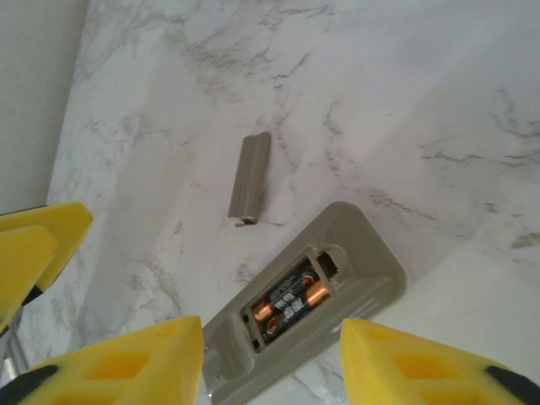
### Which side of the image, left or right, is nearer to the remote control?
Right.

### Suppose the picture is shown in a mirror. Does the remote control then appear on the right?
No.

